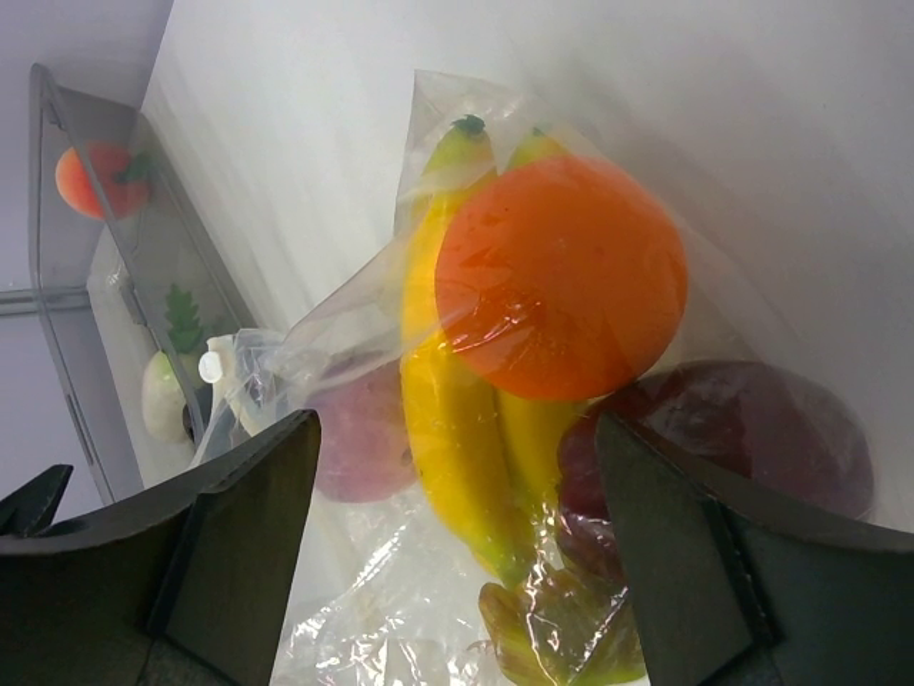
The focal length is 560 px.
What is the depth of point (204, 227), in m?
0.507
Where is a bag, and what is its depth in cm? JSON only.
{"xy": [537, 296], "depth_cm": 14.9}
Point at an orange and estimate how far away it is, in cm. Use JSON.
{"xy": [563, 277], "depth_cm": 14.9}
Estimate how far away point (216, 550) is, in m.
0.087
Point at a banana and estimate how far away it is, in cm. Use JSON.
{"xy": [449, 403], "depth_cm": 16.7}
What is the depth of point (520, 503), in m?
0.173
